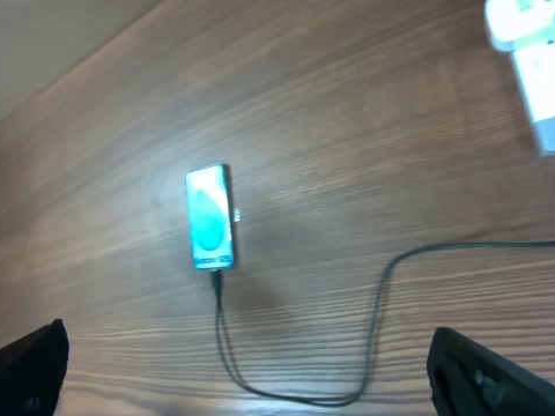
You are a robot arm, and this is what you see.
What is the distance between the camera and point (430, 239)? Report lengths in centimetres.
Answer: roughly 40.6 centimetres
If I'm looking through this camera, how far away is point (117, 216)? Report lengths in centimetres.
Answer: roughly 62.9 centimetres
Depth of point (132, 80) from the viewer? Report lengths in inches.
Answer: roughly 24.7 inches
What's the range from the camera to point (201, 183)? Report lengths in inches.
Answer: roughly 21.3 inches
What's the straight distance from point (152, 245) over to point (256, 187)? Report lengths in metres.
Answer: roughly 0.210 metres
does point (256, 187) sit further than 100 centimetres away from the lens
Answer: no
